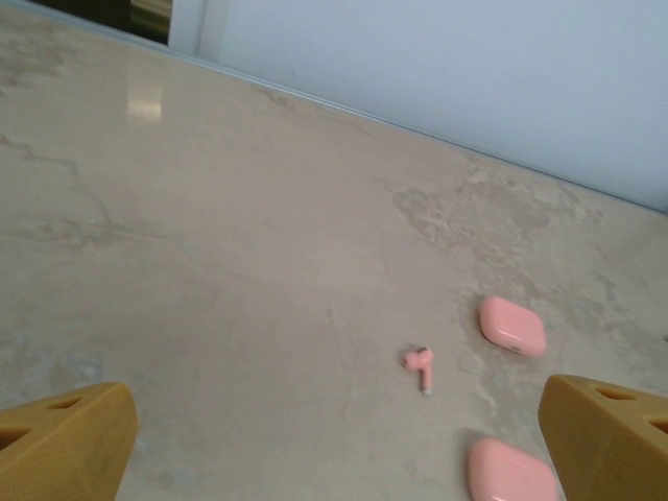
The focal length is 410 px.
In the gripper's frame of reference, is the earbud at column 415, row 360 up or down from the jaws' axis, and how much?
Down 13.1 cm.
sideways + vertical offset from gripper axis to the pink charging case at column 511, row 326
Right 14.9 cm, down 13.8 cm.
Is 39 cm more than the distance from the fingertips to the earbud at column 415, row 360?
Yes.
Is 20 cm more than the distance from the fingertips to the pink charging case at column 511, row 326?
No.
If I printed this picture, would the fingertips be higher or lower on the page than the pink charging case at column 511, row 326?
Lower.
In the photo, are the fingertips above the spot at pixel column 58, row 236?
No.
